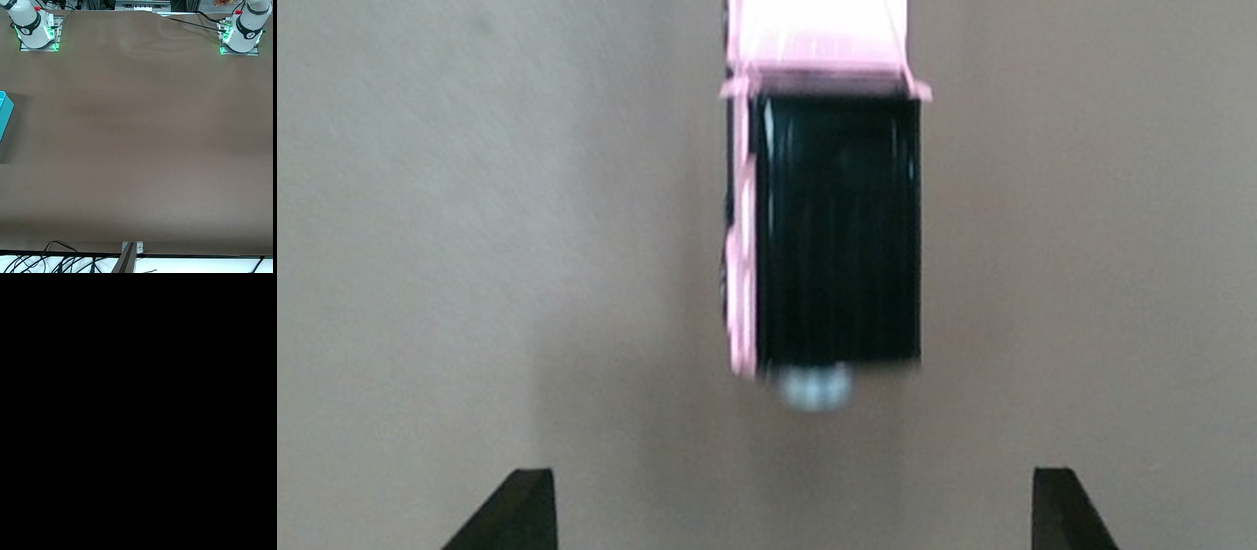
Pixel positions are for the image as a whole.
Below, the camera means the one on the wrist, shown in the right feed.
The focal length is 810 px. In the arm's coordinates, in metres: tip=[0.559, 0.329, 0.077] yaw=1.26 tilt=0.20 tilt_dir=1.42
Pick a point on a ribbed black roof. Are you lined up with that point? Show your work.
Ribbed black roof: at (834, 217)
Spot straight below the gripper: (759, 370)
Error right in the picture ~ 0.009 m
Error up in the picture ~ 0.054 m
Picture right, in the arm's axes = (cos(yaw), sin(yaw)) = (cos(1.26), sin(1.26)) = (0.306, 0.952)
Picture up, in the arm's axes = (-sin(yaw), cos(yaw)) = (-0.952, 0.306)
Move = error right * picture right + error up * picture up = 0.009 * (0.306, 0.952) + 0.054 * (-0.952, 0.306) = (-0.049, 0.025) m
Target = tip + move = (0.559, 0.329) + (-0.049, 0.025) = (0.510, 0.354) m
Distance to move = sqrt((-0.049)**2 + 0.025**2) = 0.055 m
Lined up (within 0.02 m)? 0.055 >= 0.02, so no
